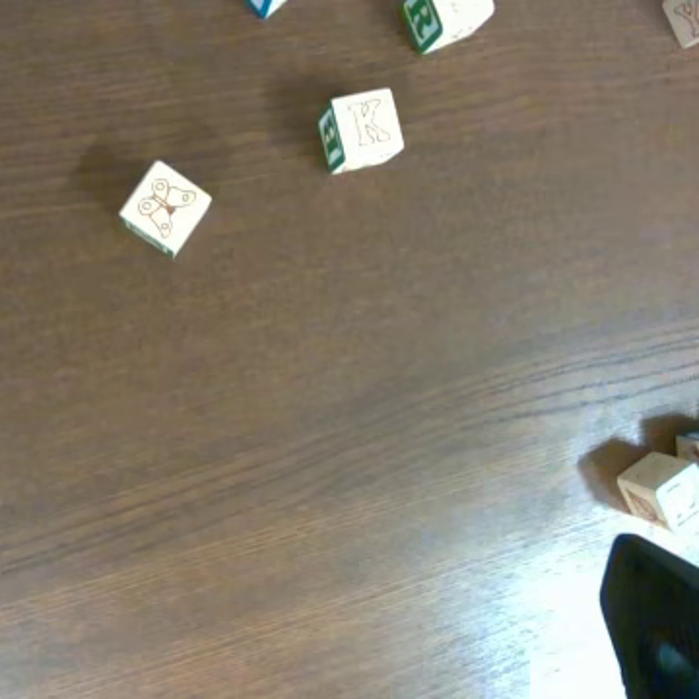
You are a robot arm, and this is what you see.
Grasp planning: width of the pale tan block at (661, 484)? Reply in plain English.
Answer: The pale tan block at (661, 484): about 4.2 cm.
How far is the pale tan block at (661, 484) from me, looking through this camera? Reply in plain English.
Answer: The depth is 34.5 cm.
